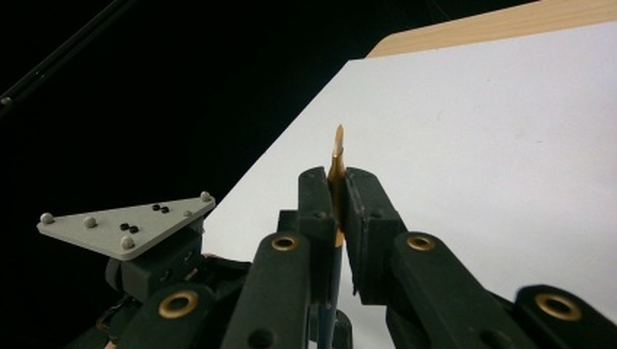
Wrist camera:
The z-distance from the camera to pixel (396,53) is 55.7 cm.
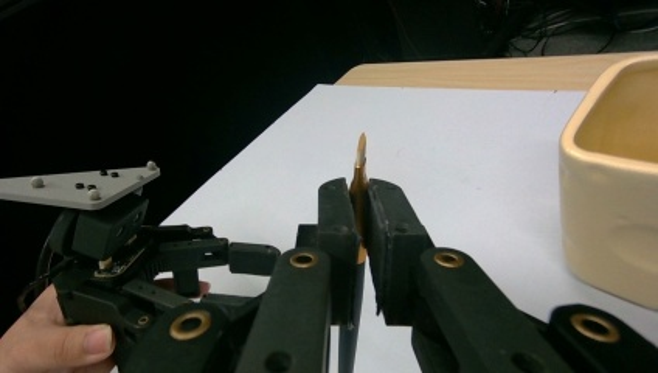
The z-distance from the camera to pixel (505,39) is 156.4 cm.
